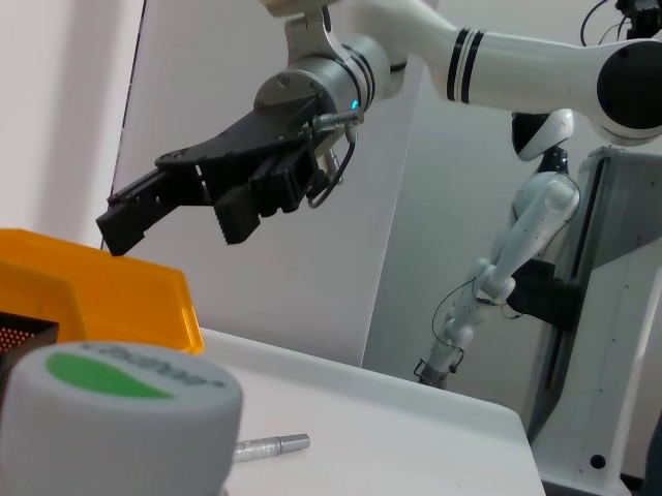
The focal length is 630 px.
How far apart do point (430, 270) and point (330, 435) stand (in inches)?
67.13

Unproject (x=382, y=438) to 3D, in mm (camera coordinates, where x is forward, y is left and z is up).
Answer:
(577, -53, -172)

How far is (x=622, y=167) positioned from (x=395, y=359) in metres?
0.971

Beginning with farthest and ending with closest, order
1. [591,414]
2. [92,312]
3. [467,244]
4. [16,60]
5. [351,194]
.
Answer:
[467,244] → [591,414] → [351,194] → [16,60] → [92,312]

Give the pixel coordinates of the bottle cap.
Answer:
(119, 414)

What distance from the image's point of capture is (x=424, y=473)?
52.0 cm

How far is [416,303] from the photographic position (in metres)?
2.231

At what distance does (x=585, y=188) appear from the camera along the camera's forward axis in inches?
73.78

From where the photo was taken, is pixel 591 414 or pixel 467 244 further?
pixel 467 244

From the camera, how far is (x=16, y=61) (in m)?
0.661

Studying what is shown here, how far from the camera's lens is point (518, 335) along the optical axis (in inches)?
82.05

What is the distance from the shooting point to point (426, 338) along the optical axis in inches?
87.65

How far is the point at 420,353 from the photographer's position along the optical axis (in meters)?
2.231

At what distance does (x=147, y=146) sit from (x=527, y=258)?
4.027ft

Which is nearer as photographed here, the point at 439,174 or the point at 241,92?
the point at 241,92

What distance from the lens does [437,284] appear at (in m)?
2.216

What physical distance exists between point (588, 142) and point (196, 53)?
165.7 cm

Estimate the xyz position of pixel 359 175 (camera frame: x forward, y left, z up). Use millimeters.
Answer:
(845, -48, 102)
